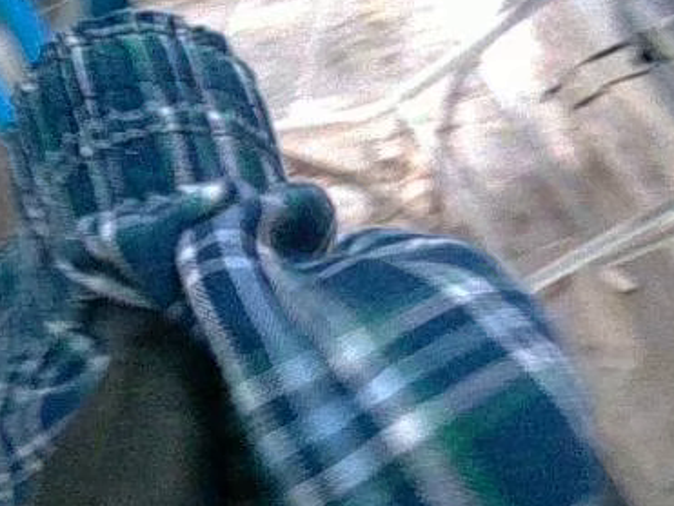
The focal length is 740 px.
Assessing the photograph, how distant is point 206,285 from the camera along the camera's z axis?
0.244 ft

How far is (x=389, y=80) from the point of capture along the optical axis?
127.6 centimetres

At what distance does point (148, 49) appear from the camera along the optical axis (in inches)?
4.20

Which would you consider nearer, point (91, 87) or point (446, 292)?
point (446, 292)

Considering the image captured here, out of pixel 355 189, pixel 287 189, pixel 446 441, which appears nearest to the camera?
pixel 446 441

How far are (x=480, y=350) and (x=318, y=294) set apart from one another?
0.018m

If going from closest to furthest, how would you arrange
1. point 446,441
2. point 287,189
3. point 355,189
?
point 446,441 < point 287,189 < point 355,189

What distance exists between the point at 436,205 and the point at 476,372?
1163 mm

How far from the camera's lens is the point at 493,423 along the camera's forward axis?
63 millimetres

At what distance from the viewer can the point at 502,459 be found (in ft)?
0.203

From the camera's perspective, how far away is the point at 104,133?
3.96 inches

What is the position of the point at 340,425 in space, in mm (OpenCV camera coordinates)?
(0, 15, 64)

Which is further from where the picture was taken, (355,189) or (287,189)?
(355,189)

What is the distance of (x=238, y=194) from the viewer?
0.093 m

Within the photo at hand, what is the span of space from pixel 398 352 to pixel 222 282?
0.063 feet

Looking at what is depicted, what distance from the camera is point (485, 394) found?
0.212 ft

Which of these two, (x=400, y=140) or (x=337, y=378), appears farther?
(x=400, y=140)

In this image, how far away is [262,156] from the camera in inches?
4.12

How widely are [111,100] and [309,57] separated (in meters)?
1.144

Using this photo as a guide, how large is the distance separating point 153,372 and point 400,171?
115.8 centimetres

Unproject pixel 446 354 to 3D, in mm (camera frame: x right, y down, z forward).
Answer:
(10, 9, 68)

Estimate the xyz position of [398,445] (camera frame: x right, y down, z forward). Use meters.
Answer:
(0.005, 0.016, 0.062)

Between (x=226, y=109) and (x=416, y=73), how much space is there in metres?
1.253
